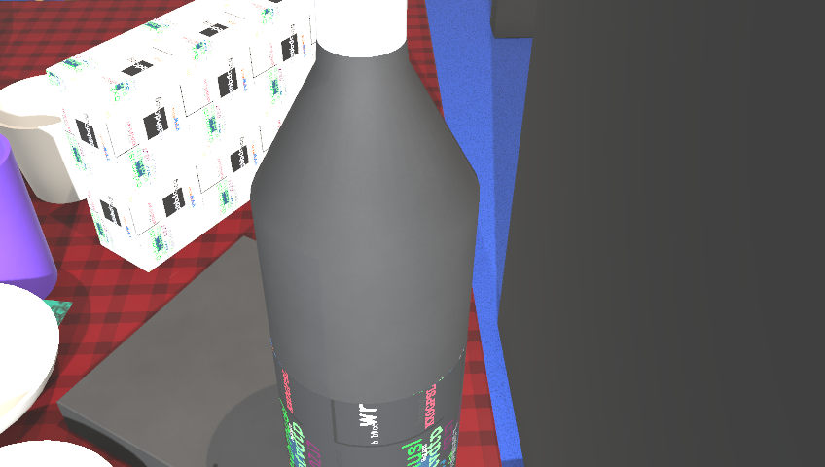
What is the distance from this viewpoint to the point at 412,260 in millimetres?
276

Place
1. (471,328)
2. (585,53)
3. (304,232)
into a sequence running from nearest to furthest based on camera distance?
(304,232), (471,328), (585,53)

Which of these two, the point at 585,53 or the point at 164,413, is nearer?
the point at 164,413

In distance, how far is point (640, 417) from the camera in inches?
26.06

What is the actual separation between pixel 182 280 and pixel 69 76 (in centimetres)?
16.7

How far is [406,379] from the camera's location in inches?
12.50

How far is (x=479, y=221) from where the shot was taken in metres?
1.618

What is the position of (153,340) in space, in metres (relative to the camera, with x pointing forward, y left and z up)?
(0.513, 0.168, -0.069)

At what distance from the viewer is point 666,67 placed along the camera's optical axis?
0.585 meters

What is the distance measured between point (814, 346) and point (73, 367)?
0.451 metres

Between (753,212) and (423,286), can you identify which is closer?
(423,286)

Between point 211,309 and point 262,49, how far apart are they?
20.9cm

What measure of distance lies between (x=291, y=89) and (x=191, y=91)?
112mm

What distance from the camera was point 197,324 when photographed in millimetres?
524

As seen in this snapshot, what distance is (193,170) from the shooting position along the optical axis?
0.600 metres

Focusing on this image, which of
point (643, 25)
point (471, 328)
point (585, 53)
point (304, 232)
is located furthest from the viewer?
point (585, 53)

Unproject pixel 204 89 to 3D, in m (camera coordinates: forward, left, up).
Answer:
(0.577, 0.151, 0.104)

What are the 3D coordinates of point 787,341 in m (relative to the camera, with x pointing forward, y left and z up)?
(0.425, -0.201, -0.058)

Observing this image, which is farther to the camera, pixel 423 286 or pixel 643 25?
pixel 643 25

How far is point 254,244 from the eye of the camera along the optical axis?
1.921 ft

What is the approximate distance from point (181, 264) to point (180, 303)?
7.8 centimetres

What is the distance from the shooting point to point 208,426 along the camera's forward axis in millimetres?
463

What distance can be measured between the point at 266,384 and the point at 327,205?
0.814 ft
